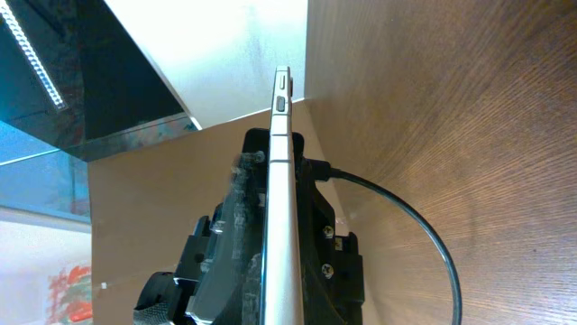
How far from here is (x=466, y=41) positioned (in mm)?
228

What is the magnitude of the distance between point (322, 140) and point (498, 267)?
656 mm

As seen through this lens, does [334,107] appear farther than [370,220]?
Yes

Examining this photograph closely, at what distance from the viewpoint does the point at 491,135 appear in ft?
0.748

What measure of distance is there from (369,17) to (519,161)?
0.859 feet

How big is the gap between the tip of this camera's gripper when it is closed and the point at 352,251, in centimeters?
9.5

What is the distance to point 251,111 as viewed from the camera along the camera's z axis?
0.973 m

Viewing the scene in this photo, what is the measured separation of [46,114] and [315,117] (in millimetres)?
1087

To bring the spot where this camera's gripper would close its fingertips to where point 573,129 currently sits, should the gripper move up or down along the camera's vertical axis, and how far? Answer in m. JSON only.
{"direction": "up", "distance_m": 0.053}

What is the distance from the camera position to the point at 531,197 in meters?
0.207

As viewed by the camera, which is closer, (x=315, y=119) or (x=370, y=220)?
(x=370, y=220)

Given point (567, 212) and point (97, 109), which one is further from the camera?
point (97, 109)

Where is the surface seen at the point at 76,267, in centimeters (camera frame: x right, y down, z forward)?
(-88.6, 44.6, 122.3)

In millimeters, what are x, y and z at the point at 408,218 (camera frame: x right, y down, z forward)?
(177, 81, 421)

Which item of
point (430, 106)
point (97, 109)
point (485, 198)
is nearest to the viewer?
point (485, 198)

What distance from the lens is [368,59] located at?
417 millimetres

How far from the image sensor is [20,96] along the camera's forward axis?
1238mm

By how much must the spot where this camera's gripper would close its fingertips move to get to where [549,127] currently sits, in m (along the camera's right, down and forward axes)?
(0.165, -0.056, 0.086)

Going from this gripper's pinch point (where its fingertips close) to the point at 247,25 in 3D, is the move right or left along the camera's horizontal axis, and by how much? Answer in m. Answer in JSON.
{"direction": "left", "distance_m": 0.086}

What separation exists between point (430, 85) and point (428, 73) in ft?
0.038

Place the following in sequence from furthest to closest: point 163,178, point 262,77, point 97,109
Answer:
point 97,109 → point 163,178 → point 262,77

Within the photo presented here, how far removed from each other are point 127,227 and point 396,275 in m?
0.782

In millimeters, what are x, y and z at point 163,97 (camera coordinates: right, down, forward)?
(-439, -232, 1046)

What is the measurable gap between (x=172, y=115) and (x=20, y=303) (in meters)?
0.989

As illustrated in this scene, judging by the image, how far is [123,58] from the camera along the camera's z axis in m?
1.156

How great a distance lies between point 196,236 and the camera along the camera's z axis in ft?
0.604

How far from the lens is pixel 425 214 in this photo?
1.206 ft
